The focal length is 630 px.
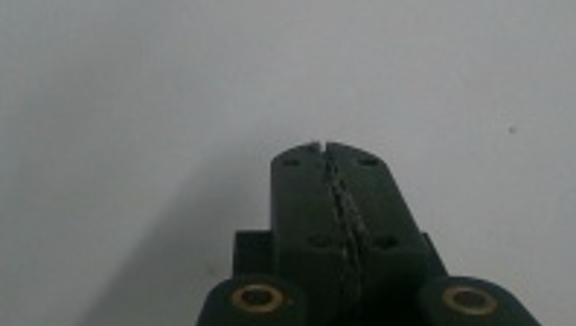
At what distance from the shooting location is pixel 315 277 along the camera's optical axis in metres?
0.080

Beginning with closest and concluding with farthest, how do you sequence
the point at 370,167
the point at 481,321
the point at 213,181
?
the point at 481,321, the point at 370,167, the point at 213,181

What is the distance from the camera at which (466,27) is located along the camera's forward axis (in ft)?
0.502

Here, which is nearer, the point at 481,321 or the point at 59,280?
the point at 481,321

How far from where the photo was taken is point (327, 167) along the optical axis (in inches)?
3.99

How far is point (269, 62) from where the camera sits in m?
0.141

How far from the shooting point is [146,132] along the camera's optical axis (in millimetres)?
131

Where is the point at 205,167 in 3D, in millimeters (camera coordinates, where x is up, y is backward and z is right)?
(-1, -131, -17)

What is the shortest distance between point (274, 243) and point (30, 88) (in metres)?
0.075

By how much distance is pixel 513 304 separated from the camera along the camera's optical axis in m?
0.075

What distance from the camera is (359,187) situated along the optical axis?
0.308 ft

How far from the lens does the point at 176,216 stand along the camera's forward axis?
0.127 metres

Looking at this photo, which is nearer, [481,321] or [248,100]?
[481,321]

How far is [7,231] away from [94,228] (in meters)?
0.016

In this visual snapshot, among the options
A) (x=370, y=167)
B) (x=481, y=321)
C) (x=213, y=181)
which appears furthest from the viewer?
(x=213, y=181)

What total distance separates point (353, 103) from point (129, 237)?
0.185ft

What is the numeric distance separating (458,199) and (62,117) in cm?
8.6

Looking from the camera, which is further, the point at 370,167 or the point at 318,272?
the point at 370,167

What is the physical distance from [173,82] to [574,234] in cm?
9.4

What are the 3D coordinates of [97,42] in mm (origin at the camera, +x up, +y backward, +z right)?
(26, -135, -41)

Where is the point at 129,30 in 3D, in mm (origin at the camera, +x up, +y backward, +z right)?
(29, -137, -35)

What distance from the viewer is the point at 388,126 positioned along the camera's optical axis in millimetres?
141
